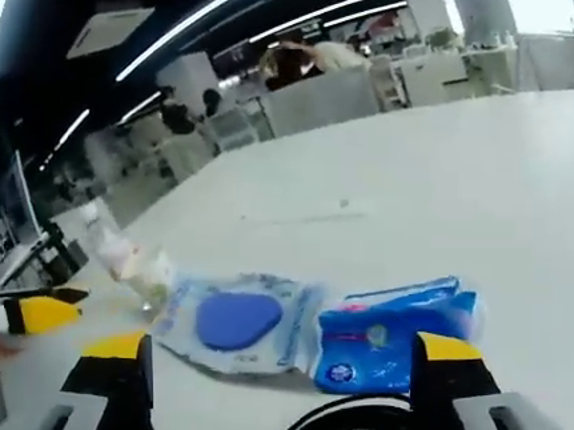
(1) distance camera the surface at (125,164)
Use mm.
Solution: That's 4764 millimeters.
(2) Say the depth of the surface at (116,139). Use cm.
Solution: Approximately 454.2 centimeters.
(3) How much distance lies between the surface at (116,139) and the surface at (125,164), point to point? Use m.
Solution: About 0.539 meters.
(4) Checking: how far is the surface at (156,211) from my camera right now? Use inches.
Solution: The depth is 33.3 inches.
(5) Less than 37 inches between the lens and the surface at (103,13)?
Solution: No.
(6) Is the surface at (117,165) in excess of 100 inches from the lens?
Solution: Yes.
